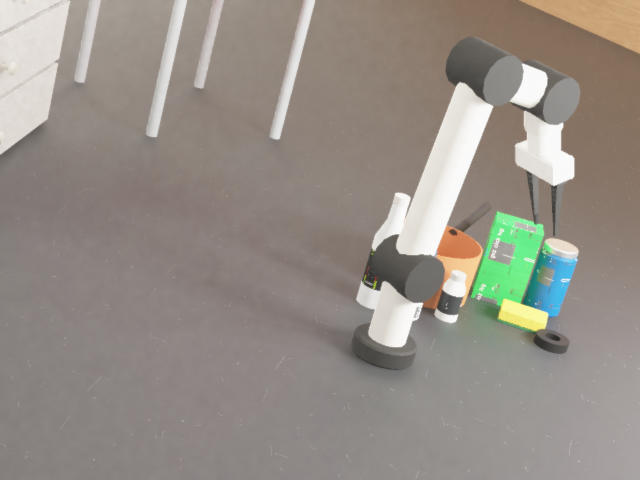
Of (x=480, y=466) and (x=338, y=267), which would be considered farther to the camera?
(x=338, y=267)

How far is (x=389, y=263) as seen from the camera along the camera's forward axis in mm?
2348

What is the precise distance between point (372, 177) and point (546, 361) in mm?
944

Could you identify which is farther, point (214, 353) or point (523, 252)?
point (523, 252)

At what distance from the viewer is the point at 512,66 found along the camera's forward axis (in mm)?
2231

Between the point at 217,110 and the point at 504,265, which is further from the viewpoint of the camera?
the point at 217,110

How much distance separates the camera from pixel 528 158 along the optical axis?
2481 millimetres

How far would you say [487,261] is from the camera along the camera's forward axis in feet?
9.117

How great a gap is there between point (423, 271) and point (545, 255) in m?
0.532

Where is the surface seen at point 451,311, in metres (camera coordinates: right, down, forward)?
(0.261, 0.142, 2.648)

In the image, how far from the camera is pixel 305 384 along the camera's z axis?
225.0cm

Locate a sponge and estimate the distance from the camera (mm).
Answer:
(522,316), 2708 mm

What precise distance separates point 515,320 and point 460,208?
683mm

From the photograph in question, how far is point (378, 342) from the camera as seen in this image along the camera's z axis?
2395 mm

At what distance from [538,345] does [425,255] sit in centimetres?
45.2

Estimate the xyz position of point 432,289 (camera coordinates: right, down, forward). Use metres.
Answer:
(0.199, 0.088, 2.363)

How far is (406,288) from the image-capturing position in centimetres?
232.1

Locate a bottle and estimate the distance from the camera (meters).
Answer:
(451, 297), 2.637 meters

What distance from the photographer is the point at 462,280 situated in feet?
8.641
